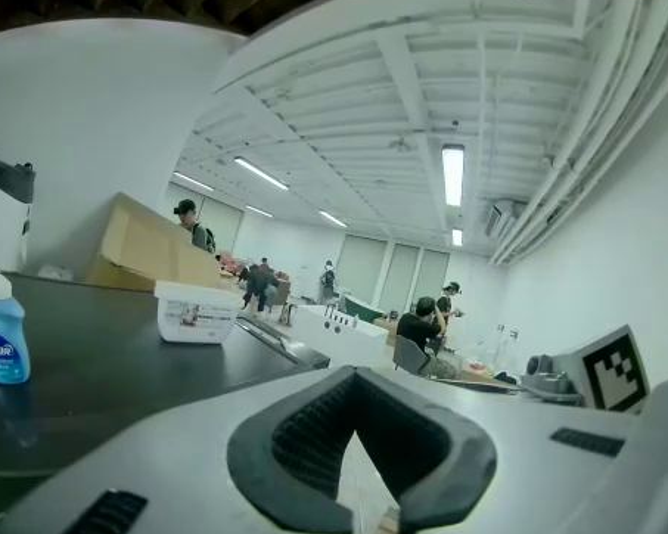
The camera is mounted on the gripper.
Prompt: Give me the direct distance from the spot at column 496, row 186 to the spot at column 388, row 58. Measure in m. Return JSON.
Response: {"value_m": 2.16}

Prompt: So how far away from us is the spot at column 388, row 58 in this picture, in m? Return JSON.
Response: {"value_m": 1.05}

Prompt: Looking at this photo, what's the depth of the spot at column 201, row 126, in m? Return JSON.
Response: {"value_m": 2.92}

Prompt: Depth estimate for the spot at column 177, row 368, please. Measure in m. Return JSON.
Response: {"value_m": 0.29}

